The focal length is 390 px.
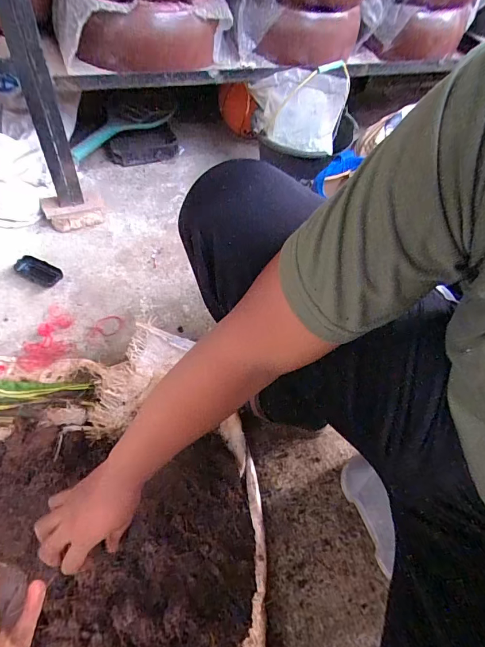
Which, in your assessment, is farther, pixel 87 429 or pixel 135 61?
pixel 135 61

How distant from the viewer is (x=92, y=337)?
81.1 cm

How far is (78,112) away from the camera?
100.3 cm

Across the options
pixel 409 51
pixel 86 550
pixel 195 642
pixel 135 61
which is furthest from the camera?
pixel 409 51

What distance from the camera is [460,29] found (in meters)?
1.015

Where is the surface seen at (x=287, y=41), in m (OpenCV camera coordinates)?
(0.100, -0.632, 0.866)

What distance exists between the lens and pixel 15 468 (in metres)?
0.620

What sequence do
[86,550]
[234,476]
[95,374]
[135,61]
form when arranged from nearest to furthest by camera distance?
[86,550] < [234,476] < [95,374] < [135,61]

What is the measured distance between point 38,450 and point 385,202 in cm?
65.4

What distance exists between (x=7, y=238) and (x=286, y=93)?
74.2 centimetres

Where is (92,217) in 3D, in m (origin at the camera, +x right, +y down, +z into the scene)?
(-0.374, -0.264, 0.962)

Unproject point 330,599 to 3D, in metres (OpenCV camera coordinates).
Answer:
(0.135, 0.424, 0.595)

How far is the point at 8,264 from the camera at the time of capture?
2.926 ft

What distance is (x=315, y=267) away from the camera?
30.8 cm

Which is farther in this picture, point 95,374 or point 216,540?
point 95,374

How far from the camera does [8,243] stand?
0.921 meters

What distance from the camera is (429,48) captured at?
101.4 centimetres

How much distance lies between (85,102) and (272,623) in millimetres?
1160

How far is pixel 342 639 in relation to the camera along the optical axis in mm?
570

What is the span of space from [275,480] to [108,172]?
36.76 inches

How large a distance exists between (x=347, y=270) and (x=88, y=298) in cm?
71.1

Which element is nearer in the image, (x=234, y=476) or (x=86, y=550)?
(x=86, y=550)

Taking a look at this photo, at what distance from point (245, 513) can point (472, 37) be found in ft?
4.250
